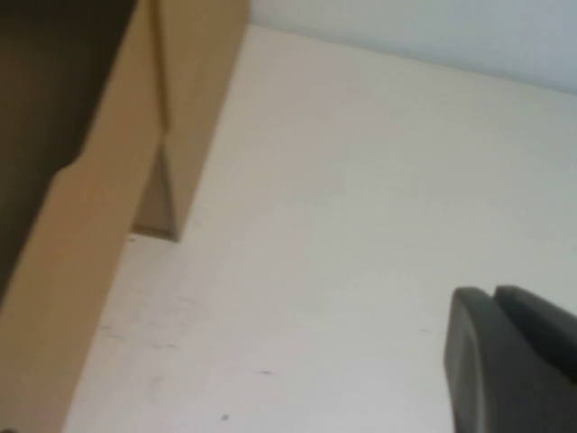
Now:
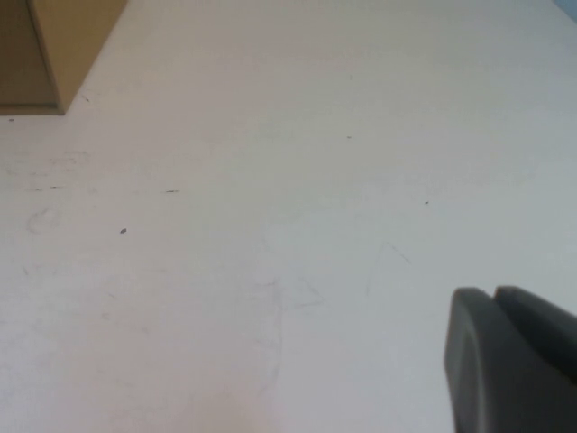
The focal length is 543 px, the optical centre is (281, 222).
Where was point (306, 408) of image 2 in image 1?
out of view
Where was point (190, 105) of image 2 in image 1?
[289, 250]
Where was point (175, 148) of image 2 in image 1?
[272, 311]
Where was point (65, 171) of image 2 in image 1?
[178, 325]
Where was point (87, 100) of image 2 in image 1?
[199, 222]
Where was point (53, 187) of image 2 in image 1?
[169, 345]
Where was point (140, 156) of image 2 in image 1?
[241, 316]
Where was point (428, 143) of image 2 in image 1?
hidden
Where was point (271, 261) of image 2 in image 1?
out of view
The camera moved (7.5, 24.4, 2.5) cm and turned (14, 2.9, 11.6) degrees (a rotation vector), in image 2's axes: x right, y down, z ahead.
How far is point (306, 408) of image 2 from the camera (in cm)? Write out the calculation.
In image 1: out of view, so can't triangulate
Depth ≈ 24.6 cm
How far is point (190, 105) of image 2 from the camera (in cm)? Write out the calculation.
In image 1: (289, 250)
Lens distortion: small
Without the rotation = (289, 250) rotated by (-14, -2.9, -11.6) degrees = (281, 387)
Disparity in y = 387 - 105 = 282 px
Pixels from centre = 387 - 222 = 165 px
Depth = (focal length · move down - pixels from centre · move ahead) / disparity = (543 · 24.4 - 165 · 2.5) / 282 = (13249.2 - 412.5) / 282 = 12836.7 / 282 = 45.5 cm
